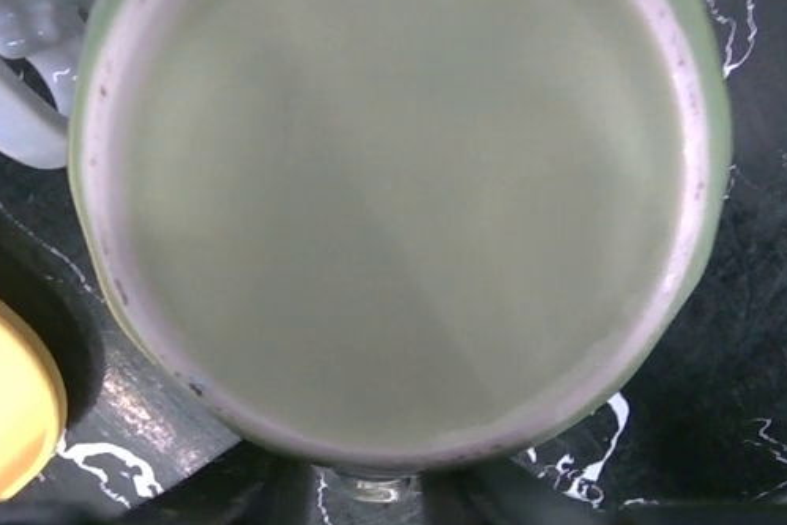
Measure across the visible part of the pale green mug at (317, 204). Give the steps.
Real size ≈ 9.3 cm
Opposite edges: (76, 204), (721, 204)
Apparent size = 721 - 76 = 645 px
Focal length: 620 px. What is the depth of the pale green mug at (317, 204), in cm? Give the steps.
Distance = focal length * real size / apparent size = 620 * 9.3 / 645 = 8.9 cm
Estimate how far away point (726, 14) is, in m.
0.14
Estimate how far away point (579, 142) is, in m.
0.09
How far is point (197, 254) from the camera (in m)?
0.09
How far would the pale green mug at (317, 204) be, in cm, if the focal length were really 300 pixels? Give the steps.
Distance = focal length * real size / apparent size = 300 * 9.3 / 645 = 4.3 cm
